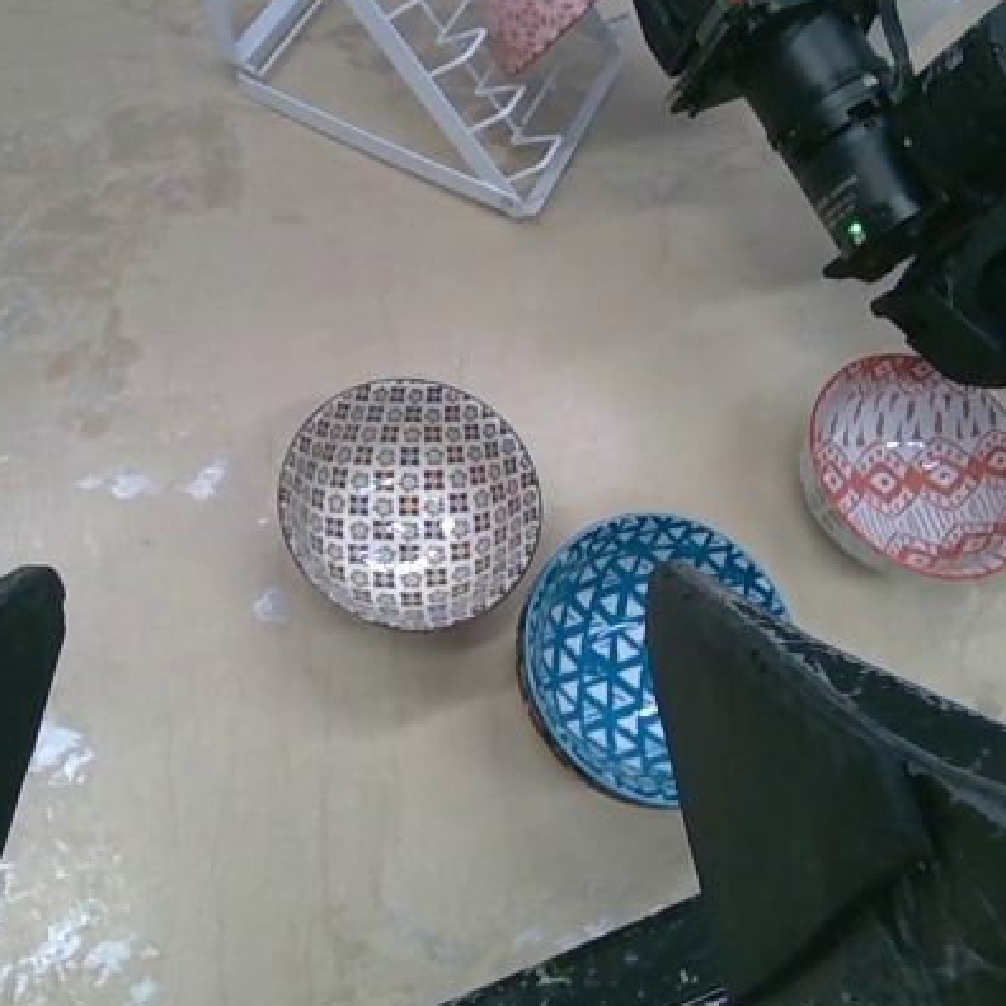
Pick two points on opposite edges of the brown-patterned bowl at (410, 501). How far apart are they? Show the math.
Physical size ≈ 11.5 cm
Opposite edges: (278, 504), (542, 504)
Apparent size = 542 - 278 = 264 px
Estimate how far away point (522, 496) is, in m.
0.442
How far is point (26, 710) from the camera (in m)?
0.133
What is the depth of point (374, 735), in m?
0.441
